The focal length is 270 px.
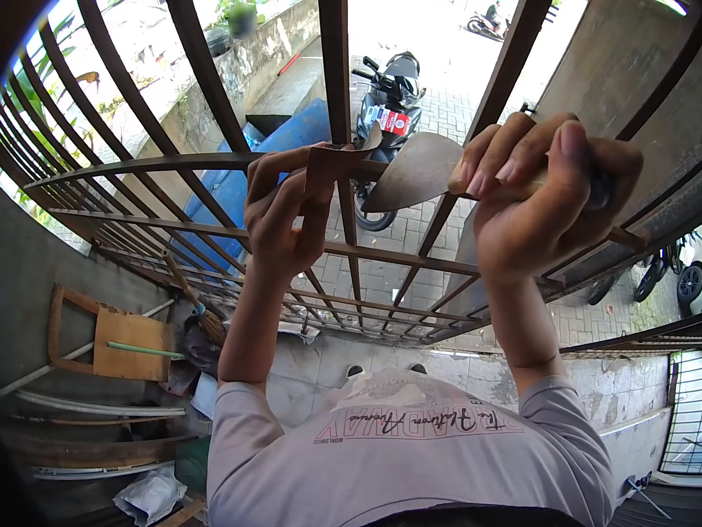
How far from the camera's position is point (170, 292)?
1.486 m

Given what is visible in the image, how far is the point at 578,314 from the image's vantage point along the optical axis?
1.579 meters

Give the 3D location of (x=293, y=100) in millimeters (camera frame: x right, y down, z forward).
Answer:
(-523, -1391, 1979)

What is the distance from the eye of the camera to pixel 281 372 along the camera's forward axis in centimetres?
139.6

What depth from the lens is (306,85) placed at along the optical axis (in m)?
2.041

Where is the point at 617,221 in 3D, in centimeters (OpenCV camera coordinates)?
(31.1, -5.2, 19.7)

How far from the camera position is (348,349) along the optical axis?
146.4cm

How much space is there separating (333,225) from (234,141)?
1735 mm

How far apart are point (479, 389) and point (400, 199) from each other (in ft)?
5.177

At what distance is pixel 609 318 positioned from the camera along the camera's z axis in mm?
1505

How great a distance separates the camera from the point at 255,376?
1.228ft

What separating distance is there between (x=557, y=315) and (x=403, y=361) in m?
1.304

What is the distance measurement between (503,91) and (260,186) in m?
0.202

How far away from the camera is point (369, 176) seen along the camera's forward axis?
0.232 m

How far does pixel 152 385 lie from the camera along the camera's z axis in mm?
1206

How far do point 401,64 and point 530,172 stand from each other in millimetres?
2318

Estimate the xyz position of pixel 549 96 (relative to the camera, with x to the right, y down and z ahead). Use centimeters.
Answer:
(72.7, -64.7, 66.4)
